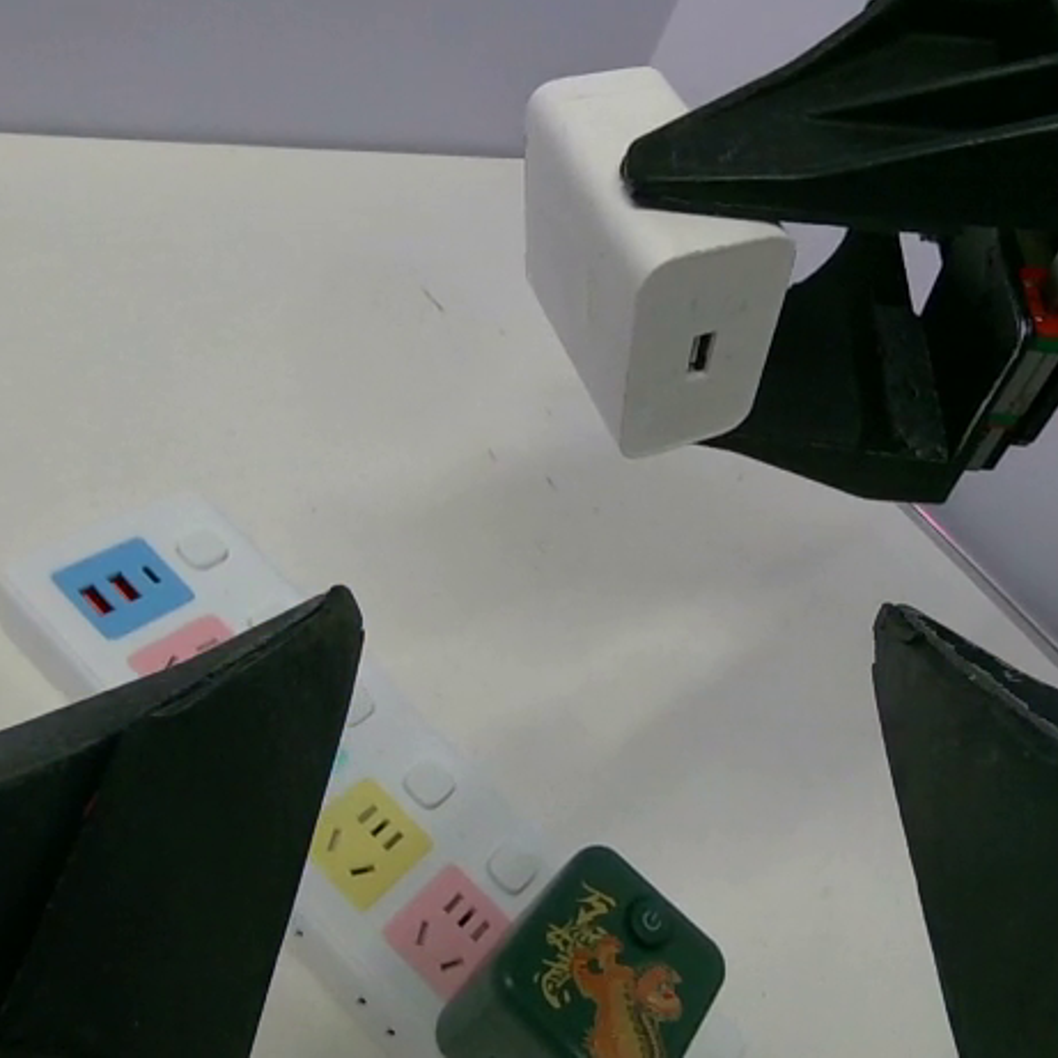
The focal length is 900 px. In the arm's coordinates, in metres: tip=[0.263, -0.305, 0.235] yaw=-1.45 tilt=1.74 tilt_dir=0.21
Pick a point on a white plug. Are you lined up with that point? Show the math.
White plug: pixel (659, 301)
Where the gripper would land if lowered vertically: (315, 1053)
Error right in the image: about -0.009 m (measured parallel to the ground, though from here the point appears right of the landing spot)
Error up in the image: about 0.042 m
Image right, in the arm's axes = (cos(yaw), sin(yaw)) = (cos(-1.45), sin(-1.45)) = (0.121, -0.993)
Image up, in the arm's axes = (-sin(yaw), cos(yaw)) = (0.993, 0.121)
Move = error right * image right + error up * image up = -0.009 * (0.121, -0.993) + 0.042 * (0.993, 0.121) = (0.041, 0.014) m
Target = tip + move = (0.263, -0.305) + (0.041, 0.014) = (0.304, -0.291) m
Length of the move = sqrt(0.041^2 + 0.014^2) = 0.043 m
Lined up (within 0.02 m)? 0.043 >= 0.02, so no
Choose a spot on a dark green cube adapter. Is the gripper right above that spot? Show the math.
Dark green cube adapter: pixel (602, 971)
Where the gripper would land if lowered vertically: (315, 1053)
Error right in the image: about 0.058 m
Error up in the image: about 0.004 m
Image right, in the arm's axes = (cos(yaw), sin(yaw)) = (cos(-1.45), sin(-1.45)) = (0.121, -0.993)
Image up, in the arm's axes = (-sin(yaw), cos(yaw)) = (0.993, 0.121)
Move = error right * image right + error up * image up = 0.058 * (0.121, -0.993) + 0.004 * (0.993, 0.121) = (0.011, -0.057) m
Target = tip + move = (0.263, -0.305) + (0.011, -0.057) = (0.274, -0.362) m
Length of the move = sqrt(0.011^2 + (-0.057)^2) = 0.058 m
Lined up (within 0.02 m)? 0.058 >= 0.02, so no
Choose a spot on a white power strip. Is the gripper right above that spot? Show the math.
White power strip: pixel (138, 593)
Where the gripper would land if lowered vertically: (315, 1053)
Error right in the image: about -0.107 m
Error up in the image: about 0.120 m
Image right, in the arm's axes = (cos(yaw), sin(yaw)) = (cos(-1.45), sin(-1.45)) = (0.121, -0.993)
Image up, in the arm's axes = (-sin(yaw), cos(yaw)) = (0.993, 0.121)
Move = error right * image right + error up * image up = -0.107 * (0.121, -0.993) + 0.120 * (0.993, 0.121) = (0.106, 0.121) m
Target = tip + move = (0.263, -0.305) + (0.106, 0.121) = (0.369, -0.184) m
Length of the move = sqrt(0.106^2 + 0.121^2) = 0.161 m
Lined up (within 0.02 m)? 0.161 >= 0.02, so no
